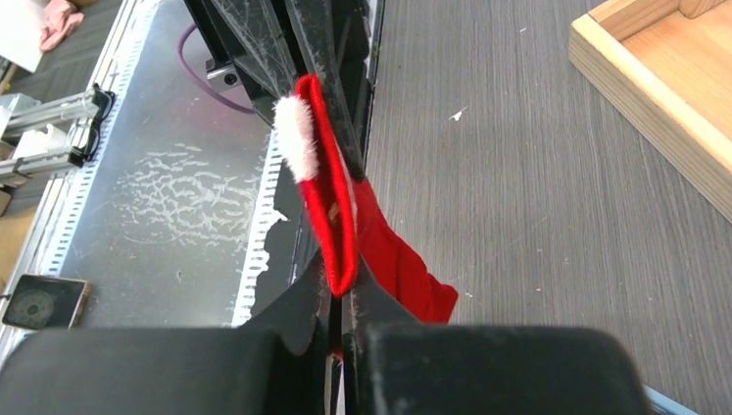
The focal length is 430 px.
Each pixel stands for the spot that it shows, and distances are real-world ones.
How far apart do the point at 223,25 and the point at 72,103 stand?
761 mm

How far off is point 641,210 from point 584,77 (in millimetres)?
145

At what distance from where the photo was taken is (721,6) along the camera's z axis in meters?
0.39

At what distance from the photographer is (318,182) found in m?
0.11

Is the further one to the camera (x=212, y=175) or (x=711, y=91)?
(x=212, y=175)

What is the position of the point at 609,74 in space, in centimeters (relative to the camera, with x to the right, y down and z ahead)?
(21.2, -11.6, 37.7)

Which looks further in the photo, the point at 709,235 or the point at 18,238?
the point at 18,238

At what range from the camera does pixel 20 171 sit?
0.72 metres

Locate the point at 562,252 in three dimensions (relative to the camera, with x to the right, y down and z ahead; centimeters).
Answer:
(16.7, 3.8, 36.8)

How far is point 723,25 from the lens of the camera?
0.39 meters

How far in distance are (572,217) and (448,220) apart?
108 mm

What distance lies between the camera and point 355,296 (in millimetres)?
98

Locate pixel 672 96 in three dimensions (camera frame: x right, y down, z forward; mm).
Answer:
(234, -85, 332)

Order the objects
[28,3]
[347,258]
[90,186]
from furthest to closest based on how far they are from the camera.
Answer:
1. [28,3]
2. [90,186]
3. [347,258]

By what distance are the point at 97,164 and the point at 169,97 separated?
0.533 feet

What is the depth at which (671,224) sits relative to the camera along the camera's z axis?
13.64 inches

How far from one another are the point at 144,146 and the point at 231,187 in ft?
0.69

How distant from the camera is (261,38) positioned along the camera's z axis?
139 mm

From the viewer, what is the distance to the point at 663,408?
0.802ft

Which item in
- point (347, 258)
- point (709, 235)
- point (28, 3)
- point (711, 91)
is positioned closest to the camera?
point (347, 258)

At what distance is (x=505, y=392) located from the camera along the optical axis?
0.103ft

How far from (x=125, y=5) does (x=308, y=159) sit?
979 millimetres
